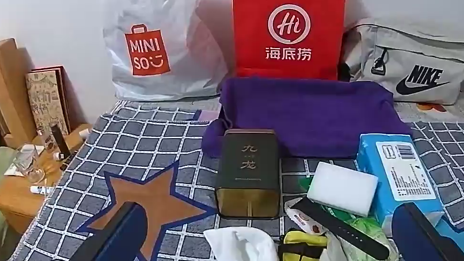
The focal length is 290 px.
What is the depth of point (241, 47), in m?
0.61
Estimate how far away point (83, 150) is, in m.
0.46
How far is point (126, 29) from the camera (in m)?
0.49
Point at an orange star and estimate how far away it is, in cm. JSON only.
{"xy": [168, 208], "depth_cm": 38.1}
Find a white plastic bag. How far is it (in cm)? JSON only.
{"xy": [165, 53], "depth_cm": 51.7}
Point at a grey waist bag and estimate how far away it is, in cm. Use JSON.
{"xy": [424, 62], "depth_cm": 59.5}
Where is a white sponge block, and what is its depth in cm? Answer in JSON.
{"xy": [345, 189], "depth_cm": 34.6}
